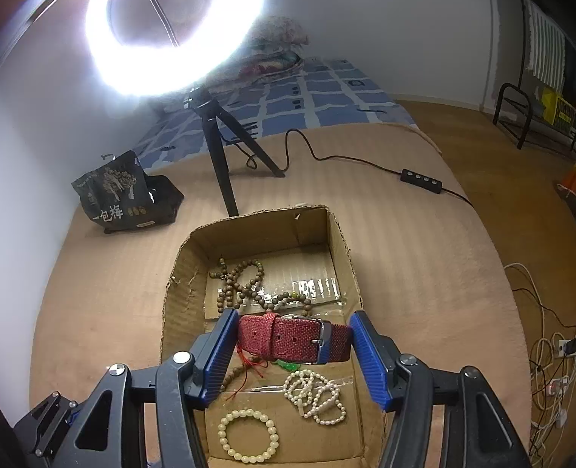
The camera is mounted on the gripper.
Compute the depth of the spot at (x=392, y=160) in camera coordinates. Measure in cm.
Its depth is about 37.3 centimeters.

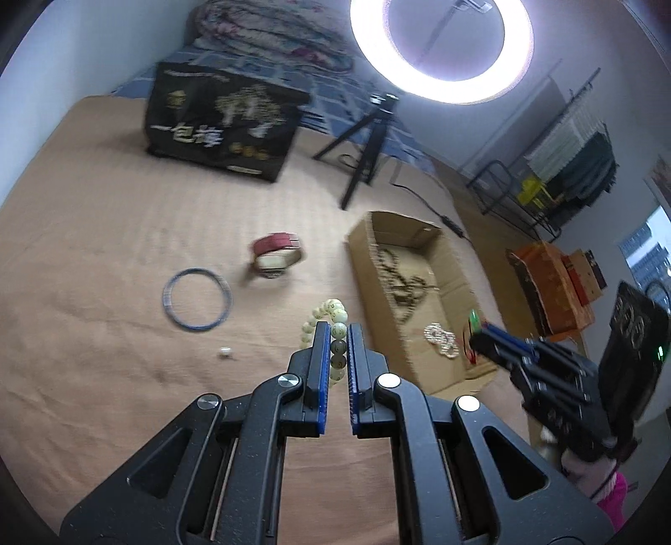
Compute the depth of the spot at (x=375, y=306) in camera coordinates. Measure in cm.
Its depth is about 29.9 centimeters.

